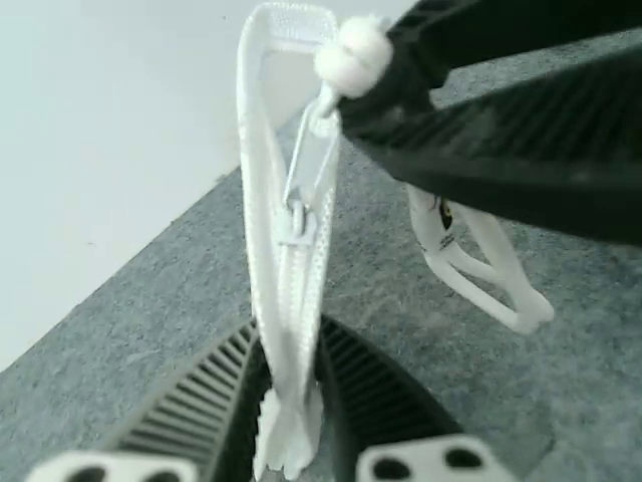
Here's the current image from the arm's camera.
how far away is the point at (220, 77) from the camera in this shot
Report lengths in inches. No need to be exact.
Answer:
17 inches
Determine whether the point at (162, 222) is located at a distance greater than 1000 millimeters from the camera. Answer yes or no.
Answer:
no
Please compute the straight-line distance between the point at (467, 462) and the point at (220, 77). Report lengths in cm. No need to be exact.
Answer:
41 centimeters
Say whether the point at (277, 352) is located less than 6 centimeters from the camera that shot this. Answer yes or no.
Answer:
no
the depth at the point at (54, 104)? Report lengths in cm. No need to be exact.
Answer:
37 centimeters
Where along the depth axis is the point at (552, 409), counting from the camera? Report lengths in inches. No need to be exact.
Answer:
8 inches
